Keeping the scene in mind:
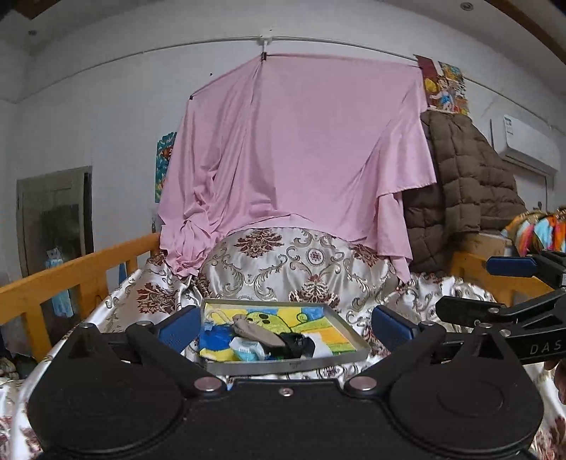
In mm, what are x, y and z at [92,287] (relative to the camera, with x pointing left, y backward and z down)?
(466, -506, 102)

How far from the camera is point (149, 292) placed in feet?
1.862

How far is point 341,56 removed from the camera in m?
1.124

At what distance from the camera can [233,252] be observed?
83.4cm

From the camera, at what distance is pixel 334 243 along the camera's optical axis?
0.890 meters

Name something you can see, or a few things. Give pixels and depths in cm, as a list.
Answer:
- brocade bedspread (279,269): 76.8 cm
- white-and-teal packet (248,350): 45.0 cm

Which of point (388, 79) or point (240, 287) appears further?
point (388, 79)

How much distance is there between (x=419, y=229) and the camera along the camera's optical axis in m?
0.890

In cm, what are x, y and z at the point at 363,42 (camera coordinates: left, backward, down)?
(-43.4, -113.0, -114.5)

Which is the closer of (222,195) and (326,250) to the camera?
(326,250)

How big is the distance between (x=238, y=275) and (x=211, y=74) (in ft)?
3.537

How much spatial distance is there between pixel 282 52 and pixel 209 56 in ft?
1.295

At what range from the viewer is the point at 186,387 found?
5.7cm

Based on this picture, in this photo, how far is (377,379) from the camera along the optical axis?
6.0 centimetres

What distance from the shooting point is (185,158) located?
1.131 metres

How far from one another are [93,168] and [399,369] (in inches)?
65.78

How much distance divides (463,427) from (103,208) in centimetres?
161.7

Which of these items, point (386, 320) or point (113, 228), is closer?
point (386, 320)
